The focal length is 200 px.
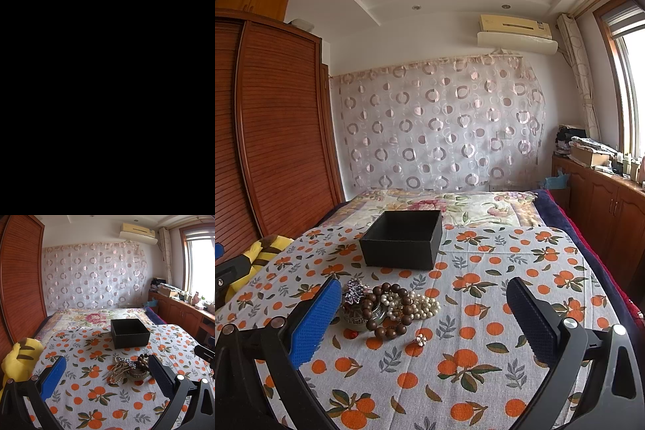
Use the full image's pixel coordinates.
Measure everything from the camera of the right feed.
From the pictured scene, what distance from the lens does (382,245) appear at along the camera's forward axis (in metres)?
0.328

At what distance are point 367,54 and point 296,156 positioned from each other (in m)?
1.692

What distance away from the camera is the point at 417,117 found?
199.9 cm

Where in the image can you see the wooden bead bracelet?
(387,327)

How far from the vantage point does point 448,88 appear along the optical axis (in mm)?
1831

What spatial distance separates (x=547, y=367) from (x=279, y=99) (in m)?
1.422

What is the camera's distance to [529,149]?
6.328 feet

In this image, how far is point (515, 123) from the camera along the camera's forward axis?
185.5 centimetres

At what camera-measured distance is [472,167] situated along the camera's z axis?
2.141m

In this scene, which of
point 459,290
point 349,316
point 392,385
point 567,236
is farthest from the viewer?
point 567,236

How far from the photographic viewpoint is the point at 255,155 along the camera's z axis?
68.9cm

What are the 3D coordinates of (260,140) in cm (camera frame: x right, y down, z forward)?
(-84.0, -38.9, 70.5)

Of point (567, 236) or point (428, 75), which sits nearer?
point (567, 236)

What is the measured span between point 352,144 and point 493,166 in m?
1.631

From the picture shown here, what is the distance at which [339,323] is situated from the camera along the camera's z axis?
0.235 m

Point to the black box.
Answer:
[403,240]

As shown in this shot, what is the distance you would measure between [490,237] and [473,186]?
188.1cm

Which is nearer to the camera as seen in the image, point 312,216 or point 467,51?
point 312,216

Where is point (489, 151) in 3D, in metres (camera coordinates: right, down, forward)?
(0.638, -0.682, 2.043)
